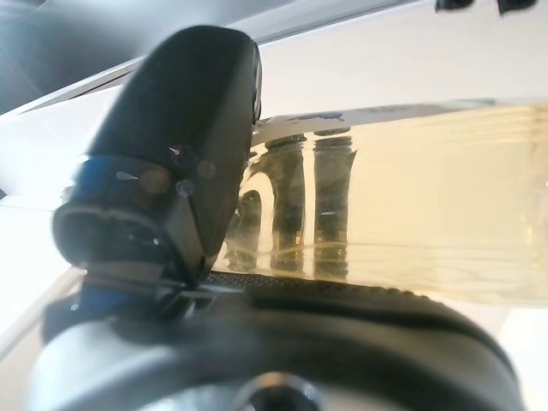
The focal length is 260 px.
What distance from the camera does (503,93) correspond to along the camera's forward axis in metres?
0.228

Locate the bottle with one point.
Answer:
[411,198]
